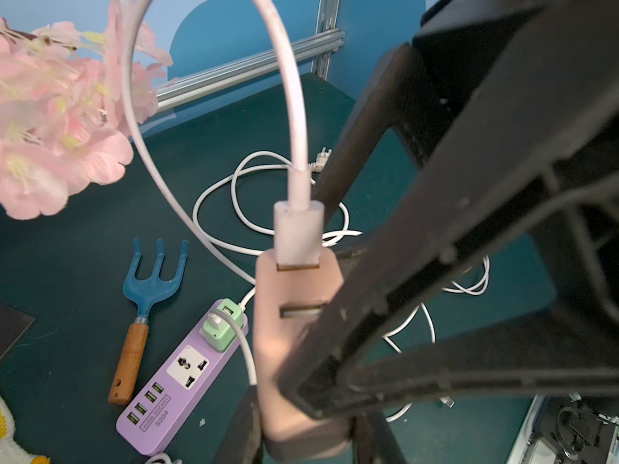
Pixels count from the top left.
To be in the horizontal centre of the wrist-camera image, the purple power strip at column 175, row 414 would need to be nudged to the right.
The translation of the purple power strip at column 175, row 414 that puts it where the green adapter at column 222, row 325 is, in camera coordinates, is 4.0 cm to the right, 7.4 cm up and 2.4 cm forward.
